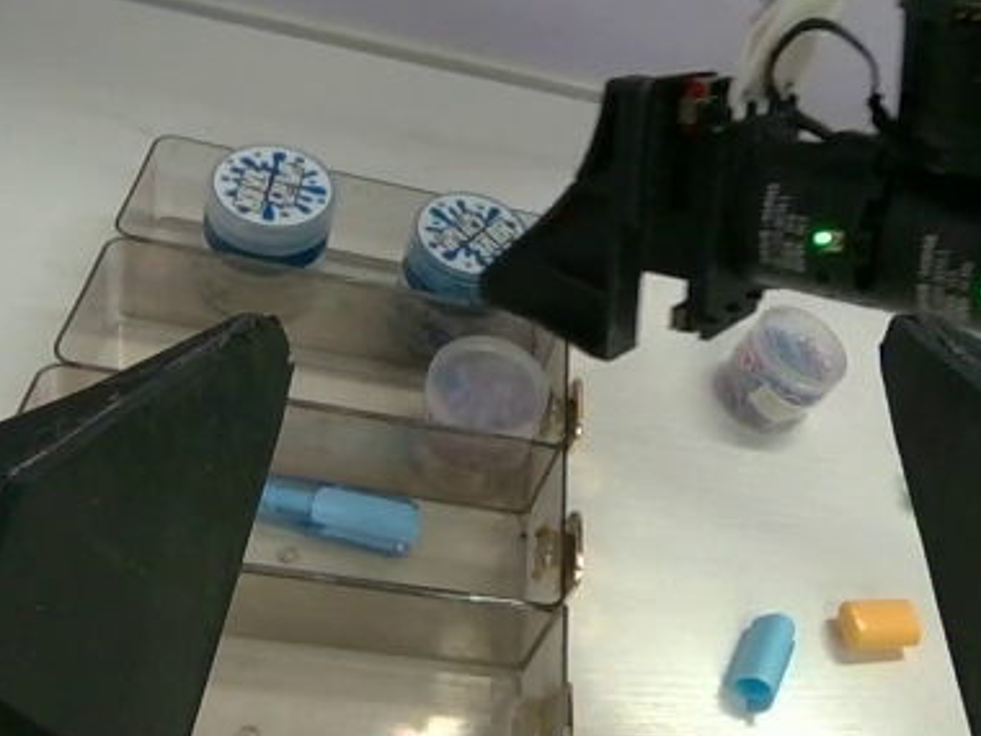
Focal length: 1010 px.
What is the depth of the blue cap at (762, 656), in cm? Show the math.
True size ≈ 4.5 cm
Endpoints: (744, 705), (779, 613)
Size in the image = √((779 − 744)² + (705 − 613)²) = 98 px
Distance from the camera = focal length × true size / size in the image = 1010 × 4.5 / 98 = 46.4 cm
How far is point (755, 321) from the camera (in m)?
0.593
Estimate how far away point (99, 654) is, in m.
0.099
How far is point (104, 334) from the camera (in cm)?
48.9
